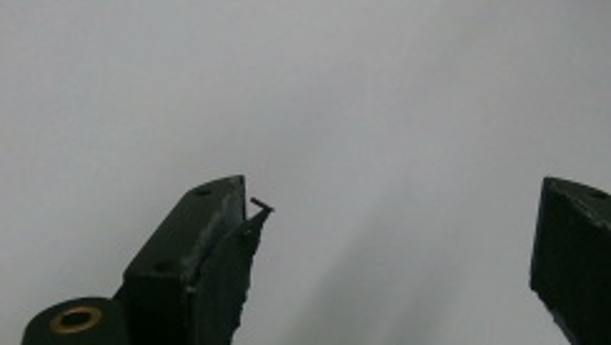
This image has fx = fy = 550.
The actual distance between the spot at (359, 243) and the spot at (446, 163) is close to 5 cm.
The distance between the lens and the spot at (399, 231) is 20 cm.
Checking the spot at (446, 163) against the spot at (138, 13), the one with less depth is the spot at (446, 163).
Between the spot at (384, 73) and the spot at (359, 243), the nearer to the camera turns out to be the spot at (359, 243).
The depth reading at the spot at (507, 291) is 19 cm.
